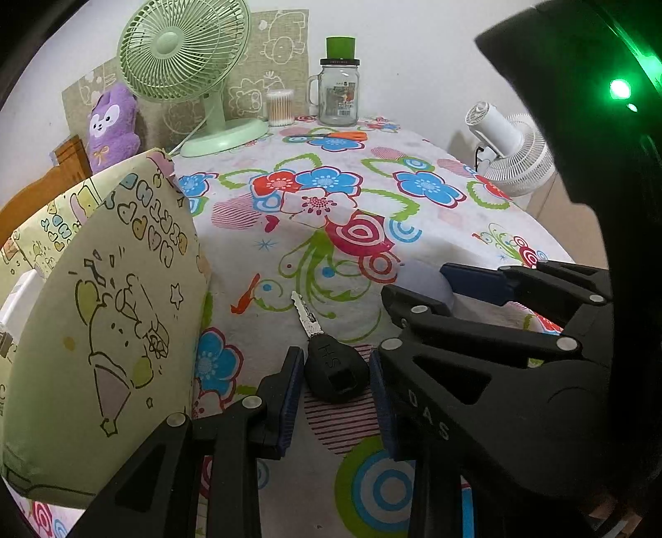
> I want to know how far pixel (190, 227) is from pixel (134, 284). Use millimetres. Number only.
65
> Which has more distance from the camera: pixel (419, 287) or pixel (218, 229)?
pixel (218, 229)
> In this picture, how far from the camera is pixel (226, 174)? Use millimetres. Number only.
275
